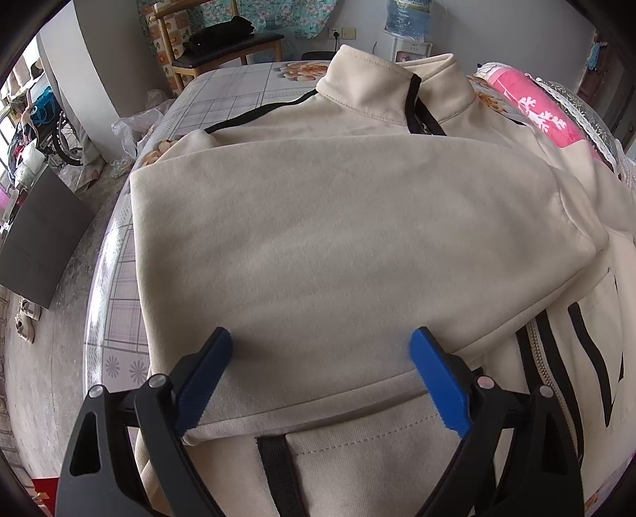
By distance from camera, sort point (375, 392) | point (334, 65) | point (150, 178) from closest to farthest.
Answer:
point (375, 392) → point (150, 178) → point (334, 65)

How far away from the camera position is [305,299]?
113 millimetres

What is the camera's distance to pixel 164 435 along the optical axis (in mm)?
45

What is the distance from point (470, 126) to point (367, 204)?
7.25 inches

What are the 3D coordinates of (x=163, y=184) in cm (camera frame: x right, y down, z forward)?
(-10.9, -5.9, 14.0)

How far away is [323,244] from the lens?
0.128 metres

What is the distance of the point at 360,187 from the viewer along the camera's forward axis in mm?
144

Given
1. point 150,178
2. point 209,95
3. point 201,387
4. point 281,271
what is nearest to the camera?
point 201,387

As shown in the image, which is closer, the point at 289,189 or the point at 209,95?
the point at 289,189

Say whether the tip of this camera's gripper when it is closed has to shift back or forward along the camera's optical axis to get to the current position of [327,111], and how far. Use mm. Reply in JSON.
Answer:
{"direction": "forward", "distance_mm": 63}

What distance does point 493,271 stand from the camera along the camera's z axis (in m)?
0.120

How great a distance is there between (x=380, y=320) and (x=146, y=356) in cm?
13.6

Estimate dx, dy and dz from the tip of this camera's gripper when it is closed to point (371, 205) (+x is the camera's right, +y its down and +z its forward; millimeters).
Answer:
(32, -71, 8)

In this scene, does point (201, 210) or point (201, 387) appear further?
point (201, 210)

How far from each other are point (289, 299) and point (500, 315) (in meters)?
0.115

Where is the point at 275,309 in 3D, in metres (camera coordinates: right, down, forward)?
(-0.020, 0.019, 0.111)

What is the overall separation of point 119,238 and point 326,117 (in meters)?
0.210

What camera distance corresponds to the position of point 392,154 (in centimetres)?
15.1

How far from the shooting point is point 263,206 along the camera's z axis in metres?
0.137

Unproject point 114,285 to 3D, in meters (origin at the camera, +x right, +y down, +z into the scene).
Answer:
(-0.148, 0.013, 0.132)

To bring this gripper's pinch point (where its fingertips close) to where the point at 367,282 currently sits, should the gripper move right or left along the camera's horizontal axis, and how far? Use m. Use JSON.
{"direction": "right", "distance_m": 0.024}

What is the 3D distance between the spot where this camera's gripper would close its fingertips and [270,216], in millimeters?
70

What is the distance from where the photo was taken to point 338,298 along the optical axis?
0.375 feet

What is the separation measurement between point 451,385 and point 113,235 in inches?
9.52

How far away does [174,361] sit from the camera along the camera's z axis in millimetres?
98

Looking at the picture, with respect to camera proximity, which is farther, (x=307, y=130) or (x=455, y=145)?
(x=307, y=130)
